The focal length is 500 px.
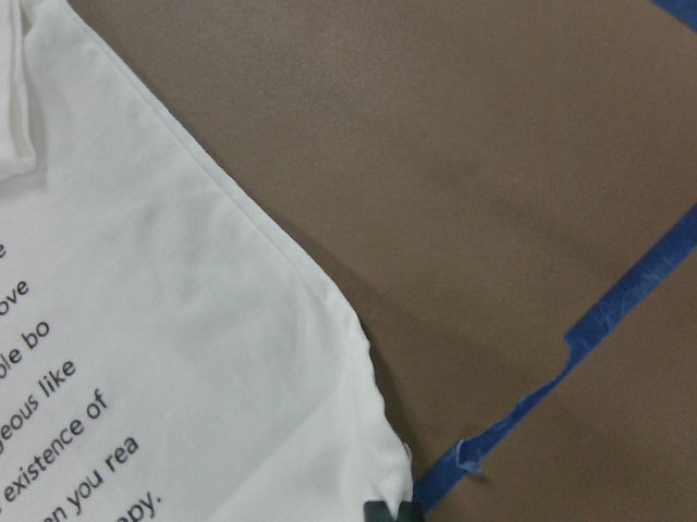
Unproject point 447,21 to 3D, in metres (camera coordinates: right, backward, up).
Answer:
(0.039, -0.203, 0.096)

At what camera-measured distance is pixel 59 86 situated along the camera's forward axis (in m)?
0.237

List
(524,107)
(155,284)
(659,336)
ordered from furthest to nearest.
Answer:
(155,284) > (524,107) > (659,336)

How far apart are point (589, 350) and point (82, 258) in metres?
0.210

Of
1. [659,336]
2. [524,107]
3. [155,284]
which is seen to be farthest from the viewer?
[155,284]

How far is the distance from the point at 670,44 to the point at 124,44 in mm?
231

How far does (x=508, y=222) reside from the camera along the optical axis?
18.7cm

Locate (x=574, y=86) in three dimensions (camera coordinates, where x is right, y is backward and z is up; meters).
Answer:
(0.084, -0.188, 0.065)

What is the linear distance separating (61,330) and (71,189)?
0.208ft

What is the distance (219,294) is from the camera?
8.18 inches

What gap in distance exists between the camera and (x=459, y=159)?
0.194 m

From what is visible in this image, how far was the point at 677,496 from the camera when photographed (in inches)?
6.45

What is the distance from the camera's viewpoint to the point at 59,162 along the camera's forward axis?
0.232 m

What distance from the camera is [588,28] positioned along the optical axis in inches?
7.46

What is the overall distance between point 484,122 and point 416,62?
0.038 metres

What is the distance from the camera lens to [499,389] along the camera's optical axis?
180 mm

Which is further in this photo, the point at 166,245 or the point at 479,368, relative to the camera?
the point at 166,245

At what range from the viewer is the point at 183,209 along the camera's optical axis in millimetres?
216

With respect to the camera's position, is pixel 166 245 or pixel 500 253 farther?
pixel 166 245

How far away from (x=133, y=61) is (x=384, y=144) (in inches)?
5.05

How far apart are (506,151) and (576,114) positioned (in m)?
0.028

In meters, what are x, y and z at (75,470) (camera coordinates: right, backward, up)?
(-0.115, -0.211, -0.089)

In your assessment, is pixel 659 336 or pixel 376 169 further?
pixel 376 169
